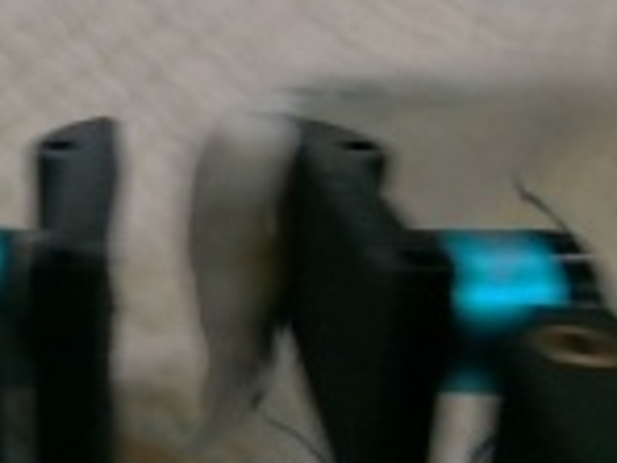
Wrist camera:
**Question:** Guess how far pixel <268, 43> is from the lens. Roughly is fine.
**Answer:** 0.18 m

**Question:** Give me the depth of pixel <127, 52>. Roughly is fine.
**Answer:** 0.16 m

**Question:** Which has the lower depth value, pixel <35, 81> or pixel <377, 185>?
**Answer:** pixel <377, 185>

